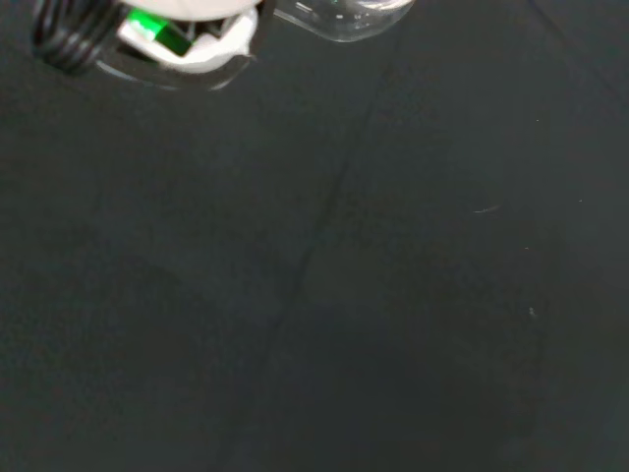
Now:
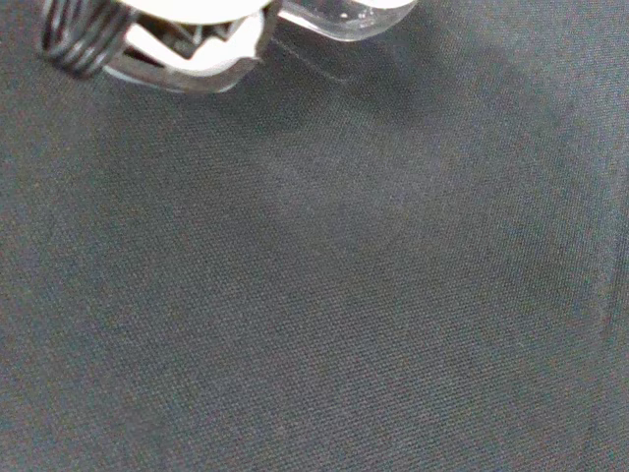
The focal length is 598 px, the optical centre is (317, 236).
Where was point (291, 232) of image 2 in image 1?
[206, 169]
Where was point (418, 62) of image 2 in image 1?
[265, 111]
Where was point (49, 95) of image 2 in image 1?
[121, 100]
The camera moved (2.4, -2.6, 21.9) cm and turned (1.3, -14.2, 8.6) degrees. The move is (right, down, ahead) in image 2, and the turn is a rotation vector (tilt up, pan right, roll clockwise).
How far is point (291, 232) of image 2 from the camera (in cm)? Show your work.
Match in image 1: (206, 169)
Lens distortion: small
Corrected for the turn = (206, 169) rotated by (-1.3, 14.2, -8.6) degrees = (347, 190)
Shift in x = 347 - 291 = 56 px
Pixels from centre = 347 - 317 = 30 px
Depth = (focal length · move right - pixels from centre · move ahead) / shift = (598 · 2.4 - 30 · 21.9) / 56 = (1435.2 - 657) / 56 = 778.2 / 56 = 13.9 cm
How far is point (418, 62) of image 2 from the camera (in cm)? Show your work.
Match in image 1: (265, 111)
Lens distortion: small
Corrected for the turn = (265, 111) rotated by (-1.3, 14.2, -8.6) degrees = (396, 122)
Shift in y = 122 - 62 = 60 px
Pixels from centre = 122 - 236 = -114 px
Depth = (focal length · move down - pixels from centre · move ahead) / shift = (598 · (-2.6) - (-114) · 21.9) / 60 = (-1554.8 - (-2496.6)) / 60 = 941.8 / 60 = 15.7 cm
